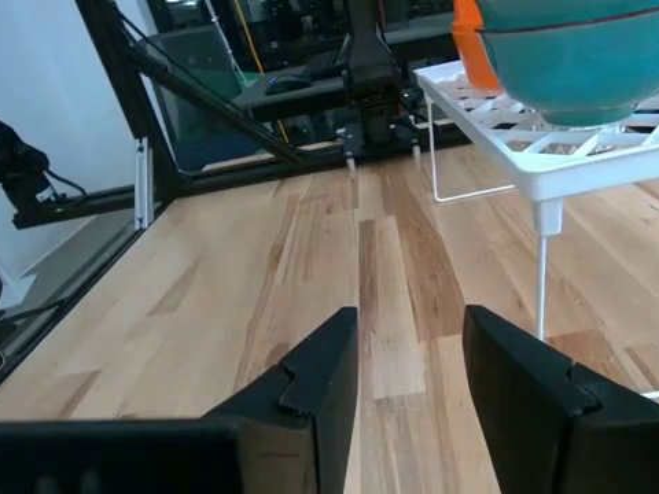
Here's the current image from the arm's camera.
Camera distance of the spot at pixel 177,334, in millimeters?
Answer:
Approximately 417 millimeters.
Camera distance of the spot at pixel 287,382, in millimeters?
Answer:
Approximately 69 millimeters.
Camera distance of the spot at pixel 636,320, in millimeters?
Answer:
Approximately 293 millimeters.
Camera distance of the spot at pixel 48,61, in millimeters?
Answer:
Approximately 2857 millimeters.
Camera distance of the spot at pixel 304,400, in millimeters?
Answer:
Approximately 63 millimeters.
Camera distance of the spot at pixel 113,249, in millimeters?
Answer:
Approximately 641 millimeters.
